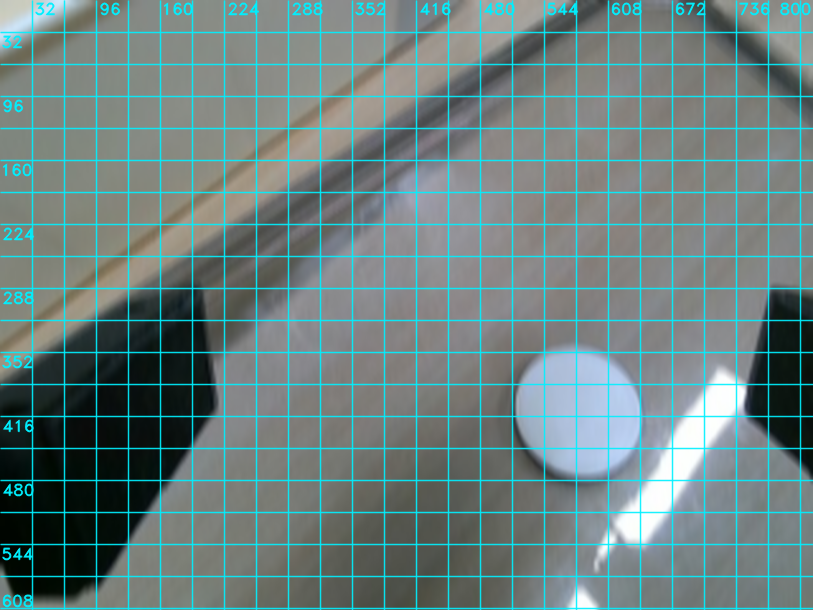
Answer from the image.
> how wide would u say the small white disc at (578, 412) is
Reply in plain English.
The small white disc at (578, 412): about 35 mm.
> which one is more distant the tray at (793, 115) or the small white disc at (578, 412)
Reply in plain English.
the tray
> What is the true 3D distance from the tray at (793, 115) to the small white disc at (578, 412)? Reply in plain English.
About 142 mm.
